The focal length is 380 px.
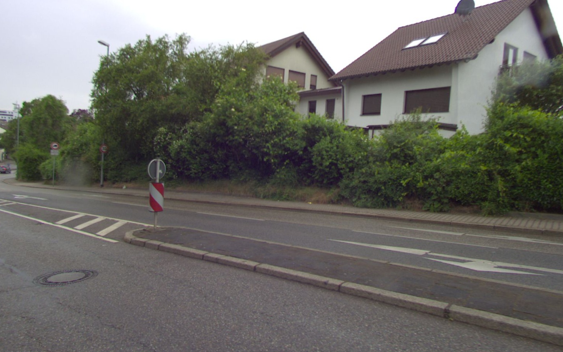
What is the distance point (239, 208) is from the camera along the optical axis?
1595cm

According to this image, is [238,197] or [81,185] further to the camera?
[81,185]

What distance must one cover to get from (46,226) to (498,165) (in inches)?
520

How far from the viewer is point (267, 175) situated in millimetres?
19812

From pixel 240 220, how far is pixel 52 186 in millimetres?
28918

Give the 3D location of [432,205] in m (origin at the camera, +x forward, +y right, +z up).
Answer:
(13.41, 5.06, -0.94)

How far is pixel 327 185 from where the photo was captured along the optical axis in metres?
17.2

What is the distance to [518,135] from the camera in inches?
472

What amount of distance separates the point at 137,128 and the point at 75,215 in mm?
11339

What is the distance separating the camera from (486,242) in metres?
12.6

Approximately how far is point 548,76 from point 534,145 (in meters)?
4.38

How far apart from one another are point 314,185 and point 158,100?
523 inches

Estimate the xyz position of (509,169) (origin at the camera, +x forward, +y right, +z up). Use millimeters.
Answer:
(12214, 6913, 198)

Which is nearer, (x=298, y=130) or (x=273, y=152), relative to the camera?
(x=298, y=130)

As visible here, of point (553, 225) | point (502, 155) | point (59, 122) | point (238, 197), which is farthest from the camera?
point (59, 122)

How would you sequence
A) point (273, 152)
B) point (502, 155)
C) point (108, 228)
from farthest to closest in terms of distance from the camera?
point (273, 152) → point (502, 155) → point (108, 228)

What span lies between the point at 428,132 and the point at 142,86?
657 inches

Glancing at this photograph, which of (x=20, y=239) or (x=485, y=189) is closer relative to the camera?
(x=20, y=239)

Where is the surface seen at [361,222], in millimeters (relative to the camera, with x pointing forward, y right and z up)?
(11698, 2364, -1339)

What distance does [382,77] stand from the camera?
82.4 feet

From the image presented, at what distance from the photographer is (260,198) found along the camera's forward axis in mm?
17919

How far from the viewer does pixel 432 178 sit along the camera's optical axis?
44.1 feet

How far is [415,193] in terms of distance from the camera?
13868mm
